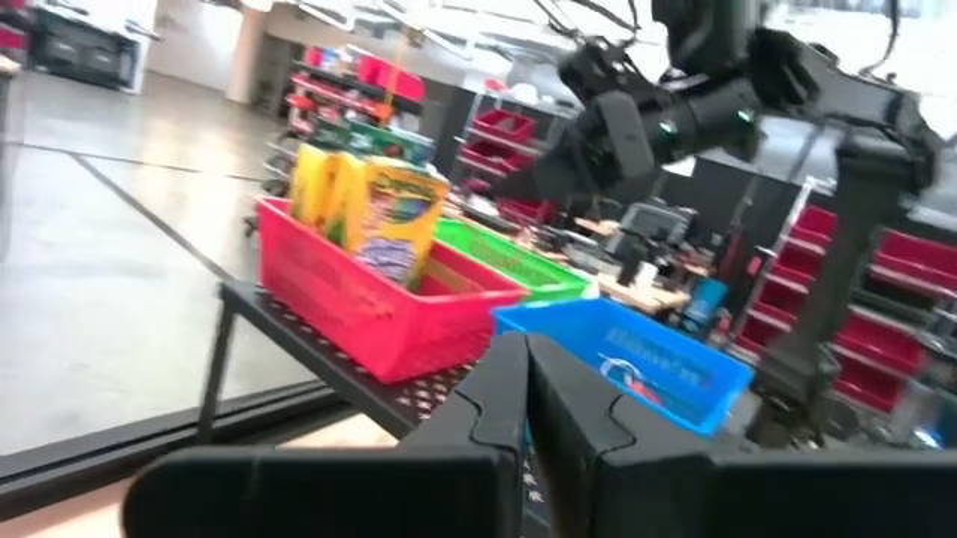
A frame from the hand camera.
Picture-wise, does getting the green basket at [489, 245] to the red basket at [410, 335] require moving it down or up? down
To line up with the gripper, should the red basket at [410, 335] travel right or left across the picture? right
depth check: moving the red basket at [410, 335] to the green basket at [489, 245], does it go closer to the camera or farther from it? farther
